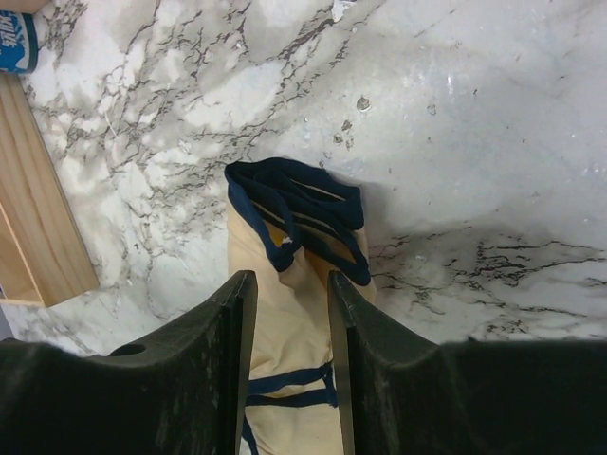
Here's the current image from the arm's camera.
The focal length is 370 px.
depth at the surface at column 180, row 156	23 centimetres
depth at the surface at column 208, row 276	25 centimetres
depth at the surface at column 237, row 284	12 centimetres
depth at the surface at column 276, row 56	17 centimetres
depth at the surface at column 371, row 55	14 centimetres
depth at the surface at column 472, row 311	15 centimetres
